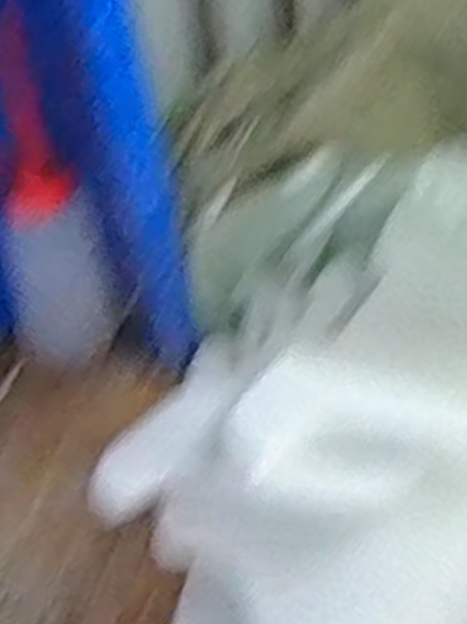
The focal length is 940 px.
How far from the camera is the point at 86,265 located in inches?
20.36

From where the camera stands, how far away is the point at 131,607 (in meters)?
0.444

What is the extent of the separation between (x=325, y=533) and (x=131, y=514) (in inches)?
3.79

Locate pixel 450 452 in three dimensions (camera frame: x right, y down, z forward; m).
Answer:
(0.098, 0.063, 0.415)

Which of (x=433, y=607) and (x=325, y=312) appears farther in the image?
(x=325, y=312)

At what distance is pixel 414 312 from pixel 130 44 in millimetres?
192

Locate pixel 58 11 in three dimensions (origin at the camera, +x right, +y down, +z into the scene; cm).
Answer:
(-7.5, -13.0, 42.1)

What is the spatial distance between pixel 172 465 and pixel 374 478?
0.096m

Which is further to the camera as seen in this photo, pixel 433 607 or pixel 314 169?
pixel 314 169

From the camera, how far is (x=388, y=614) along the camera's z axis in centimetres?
38.5

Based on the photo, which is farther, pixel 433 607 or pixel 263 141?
pixel 263 141

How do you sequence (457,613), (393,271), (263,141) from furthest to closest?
1. (263,141)
2. (393,271)
3. (457,613)

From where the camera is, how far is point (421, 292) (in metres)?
0.497

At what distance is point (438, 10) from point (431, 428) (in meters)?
0.230

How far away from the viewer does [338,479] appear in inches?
16.28

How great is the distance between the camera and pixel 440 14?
1.648 ft

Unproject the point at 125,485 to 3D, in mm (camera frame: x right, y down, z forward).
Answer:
(-50, 81, 445)

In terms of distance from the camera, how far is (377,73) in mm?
533

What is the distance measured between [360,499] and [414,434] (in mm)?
40

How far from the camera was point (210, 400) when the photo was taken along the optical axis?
18.57 inches

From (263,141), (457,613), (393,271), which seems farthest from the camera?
(263,141)

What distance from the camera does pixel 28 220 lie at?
50.6cm

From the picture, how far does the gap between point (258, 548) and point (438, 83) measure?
11.02 inches
